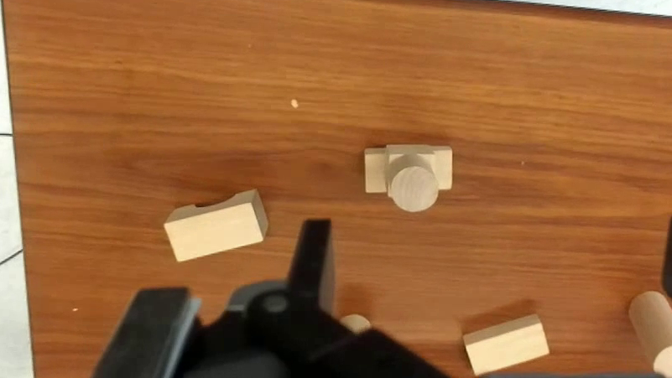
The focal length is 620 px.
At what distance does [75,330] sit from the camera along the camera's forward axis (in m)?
0.511

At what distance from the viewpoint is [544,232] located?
0.477 m

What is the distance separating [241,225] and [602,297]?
0.304 meters

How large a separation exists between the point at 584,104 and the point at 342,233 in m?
0.206

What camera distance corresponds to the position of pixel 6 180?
128.5 cm

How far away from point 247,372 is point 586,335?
1.556ft

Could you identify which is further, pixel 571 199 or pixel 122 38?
pixel 571 199

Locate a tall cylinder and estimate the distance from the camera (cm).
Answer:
(660, 333), 47.9 cm

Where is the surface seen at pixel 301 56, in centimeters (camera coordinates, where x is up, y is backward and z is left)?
(9.2, -42.9, 2.3)

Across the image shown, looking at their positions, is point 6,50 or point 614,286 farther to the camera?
point 614,286

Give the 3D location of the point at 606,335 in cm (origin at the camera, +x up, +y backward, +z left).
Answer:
(-12.8, -51.7, -23.5)

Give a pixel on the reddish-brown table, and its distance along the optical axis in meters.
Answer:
[575,102], 0.434 meters

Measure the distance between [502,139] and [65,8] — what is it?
0.312m

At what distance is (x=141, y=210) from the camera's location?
0.474m

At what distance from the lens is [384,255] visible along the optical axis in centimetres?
48.9

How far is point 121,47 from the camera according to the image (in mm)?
430

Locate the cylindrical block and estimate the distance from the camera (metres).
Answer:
(414, 188), 0.388 metres

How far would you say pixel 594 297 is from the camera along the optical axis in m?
0.501

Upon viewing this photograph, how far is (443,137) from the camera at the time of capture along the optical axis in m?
0.449

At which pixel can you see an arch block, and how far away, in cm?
[216,226], 43.9 cm

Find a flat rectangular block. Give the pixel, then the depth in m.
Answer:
(507, 344), 0.509 m

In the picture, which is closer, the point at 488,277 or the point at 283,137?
the point at 283,137
